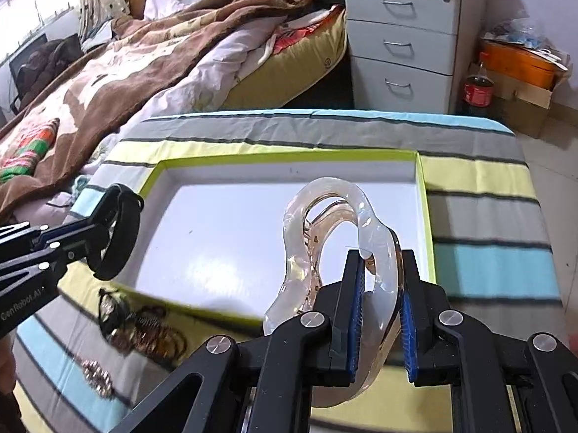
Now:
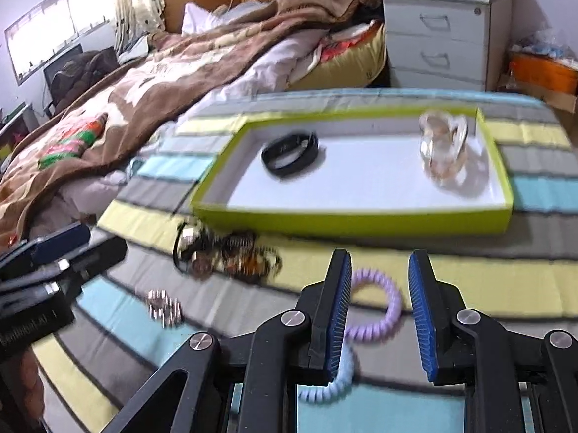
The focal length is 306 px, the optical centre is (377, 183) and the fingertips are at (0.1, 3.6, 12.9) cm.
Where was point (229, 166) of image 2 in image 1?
[144, 217]
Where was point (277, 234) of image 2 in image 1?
[184, 314]
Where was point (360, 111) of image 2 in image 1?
[279, 150]
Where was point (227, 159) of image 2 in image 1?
[143, 207]
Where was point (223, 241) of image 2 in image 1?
[135, 317]
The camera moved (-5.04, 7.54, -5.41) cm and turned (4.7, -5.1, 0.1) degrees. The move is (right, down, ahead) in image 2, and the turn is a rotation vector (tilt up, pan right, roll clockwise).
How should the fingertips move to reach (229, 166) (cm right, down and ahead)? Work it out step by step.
Same point in image 1: (144, 217)
Lens distortion: too large to triangulate
Depth ≈ 30.8 cm
Right of the camera ≈ -16.3 cm
Down from the camera ≈ -1.8 cm
Offset = (right, down, depth) - fingertips = (-16.3, -1.8, 30.8) - (0.1, 3.6, 12.9) = (-16.4, -5.4, 17.9) cm
Between the fingers? no
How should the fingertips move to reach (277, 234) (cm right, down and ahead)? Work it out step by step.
Same point in image 1: (184, 314)
Lens distortion: too large to triangulate
Depth ≈ 25.0 cm
Right of the camera ≈ -8.6 cm
Down from the camera ≈ 4.4 cm
Offset = (right, down, depth) - fingertips = (-8.6, 4.4, 25.0) - (0.1, 3.6, 12.9) = (-8.7, 0.8, 12.1) cm
Between the fingers? no
